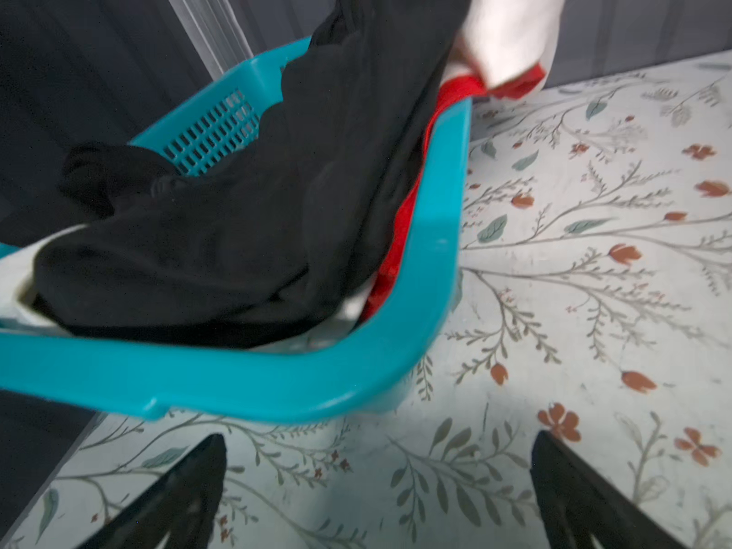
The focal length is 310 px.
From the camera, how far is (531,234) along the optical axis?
0.202 metres

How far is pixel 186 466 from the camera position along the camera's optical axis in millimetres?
80

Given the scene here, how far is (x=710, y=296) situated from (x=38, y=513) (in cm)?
38.0

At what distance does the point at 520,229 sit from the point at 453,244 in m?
0.162

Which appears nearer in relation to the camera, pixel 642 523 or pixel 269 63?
pixel 642 523

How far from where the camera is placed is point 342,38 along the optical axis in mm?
273

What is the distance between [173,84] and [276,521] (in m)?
0.421

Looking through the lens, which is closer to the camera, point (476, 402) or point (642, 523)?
point (642, 523)

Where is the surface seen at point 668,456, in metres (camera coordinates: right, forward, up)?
(0.116, 0.113, -0.065)

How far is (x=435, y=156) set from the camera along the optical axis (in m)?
0.104

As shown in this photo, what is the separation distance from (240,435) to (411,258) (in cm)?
15.8

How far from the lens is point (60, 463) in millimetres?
213

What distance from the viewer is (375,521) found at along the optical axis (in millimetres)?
130

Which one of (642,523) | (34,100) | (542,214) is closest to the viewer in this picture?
(642,523)

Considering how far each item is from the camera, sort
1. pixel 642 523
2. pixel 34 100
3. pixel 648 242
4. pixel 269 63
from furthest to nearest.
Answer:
1. pixel 269 63
2. pixel 34 100
3. pixel 648 242
4. pixel 642 523

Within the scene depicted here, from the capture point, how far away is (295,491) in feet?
0.487

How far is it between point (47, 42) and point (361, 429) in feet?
1.237

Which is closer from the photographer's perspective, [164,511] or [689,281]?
[164,511]

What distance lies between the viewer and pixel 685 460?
0.363 ft

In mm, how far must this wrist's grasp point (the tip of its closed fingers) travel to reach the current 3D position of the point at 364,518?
61

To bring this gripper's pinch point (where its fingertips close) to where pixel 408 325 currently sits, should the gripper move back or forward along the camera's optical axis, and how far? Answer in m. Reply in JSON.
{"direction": "back", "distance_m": 0.032}

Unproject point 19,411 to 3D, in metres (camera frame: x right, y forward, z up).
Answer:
(-0.253, 0.235, -0.094)

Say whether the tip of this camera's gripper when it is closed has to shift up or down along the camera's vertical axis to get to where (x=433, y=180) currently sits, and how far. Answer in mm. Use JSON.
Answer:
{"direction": "up", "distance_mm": 78}

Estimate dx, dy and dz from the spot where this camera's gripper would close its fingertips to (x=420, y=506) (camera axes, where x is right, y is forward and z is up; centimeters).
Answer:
(2.0, 3.5, -4.0)

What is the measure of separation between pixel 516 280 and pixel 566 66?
0.309m

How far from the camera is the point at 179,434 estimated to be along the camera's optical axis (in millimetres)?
190

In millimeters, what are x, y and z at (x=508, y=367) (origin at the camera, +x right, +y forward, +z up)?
(72, 153, -44)
